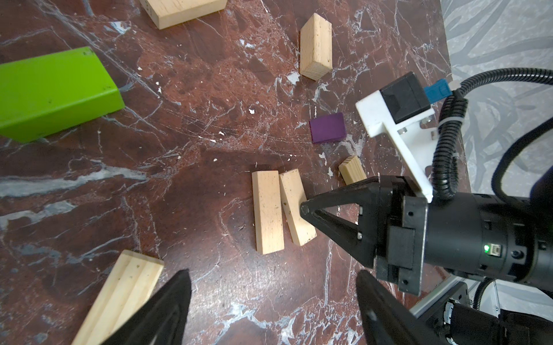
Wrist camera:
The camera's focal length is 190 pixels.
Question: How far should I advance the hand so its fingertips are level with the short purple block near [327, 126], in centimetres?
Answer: Roughly 18.1 cm

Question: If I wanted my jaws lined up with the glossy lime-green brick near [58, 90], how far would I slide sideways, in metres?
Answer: 0.126 m to the left

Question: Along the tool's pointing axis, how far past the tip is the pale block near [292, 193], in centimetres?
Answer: Roughly 11.5 cm

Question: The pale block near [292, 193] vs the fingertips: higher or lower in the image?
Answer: Higher

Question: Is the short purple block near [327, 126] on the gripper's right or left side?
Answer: Right

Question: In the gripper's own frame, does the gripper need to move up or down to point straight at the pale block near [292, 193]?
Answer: Down

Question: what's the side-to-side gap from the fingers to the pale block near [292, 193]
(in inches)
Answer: 0.8 in to the right

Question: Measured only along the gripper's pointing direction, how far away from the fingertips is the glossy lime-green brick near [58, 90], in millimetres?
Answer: Roughly 62 mm

